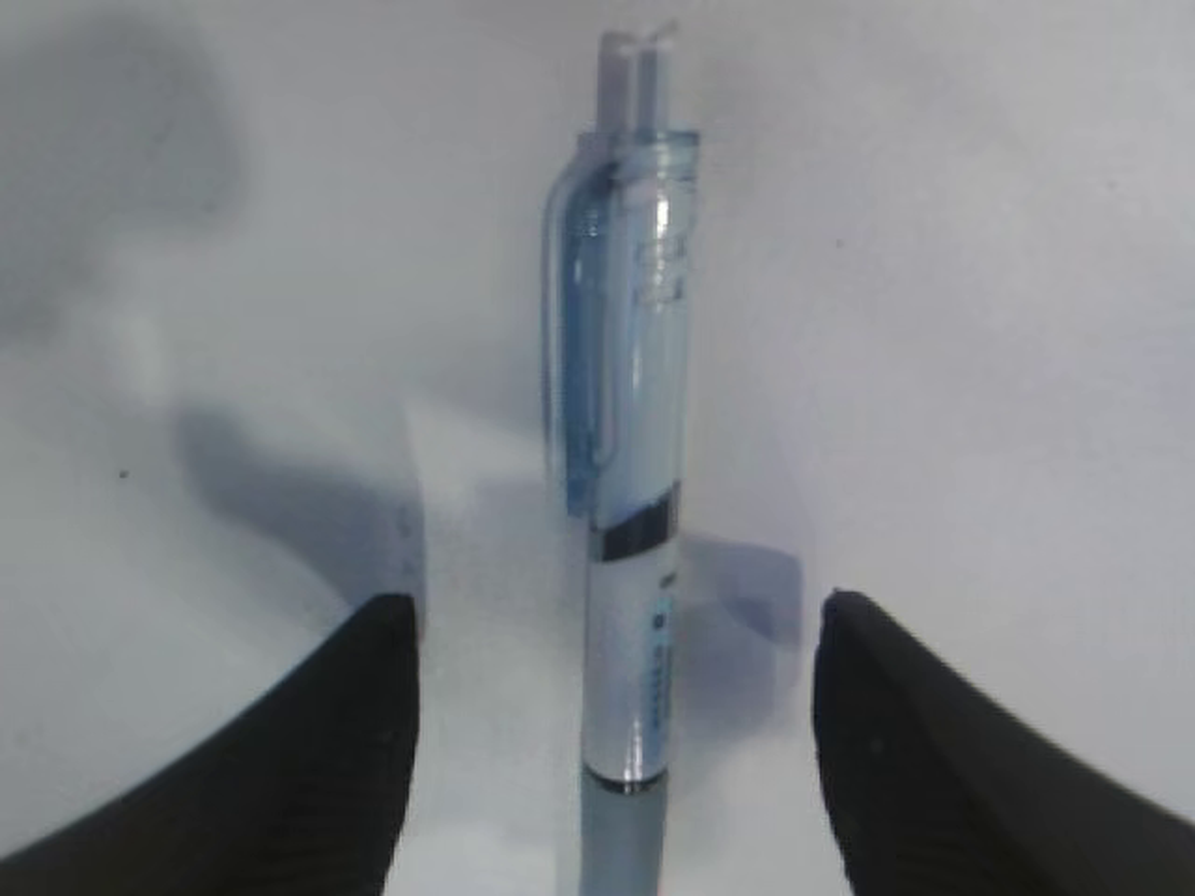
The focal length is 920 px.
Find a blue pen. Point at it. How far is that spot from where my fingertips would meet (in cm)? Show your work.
Where the fingertips would meet: at (616, 659), depth ≈ 12.0 cm
Blue pen: at (620, 210), depth ≈ 10.6 cm
Forward = object depth - fingertip depth = 10.6 - 12.0 = -1.4 cm
Right of the fingertips ≈ 0.0 cm
Down from the fingertips ≈ -5.6 cm
Distance = √(forward² + right² + down²) = √((-1.4)² + 0.0² + (-5.6)²) = 5.8 cm
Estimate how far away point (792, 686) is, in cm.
12.9
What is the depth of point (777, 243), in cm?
11.5
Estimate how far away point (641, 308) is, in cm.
10.7
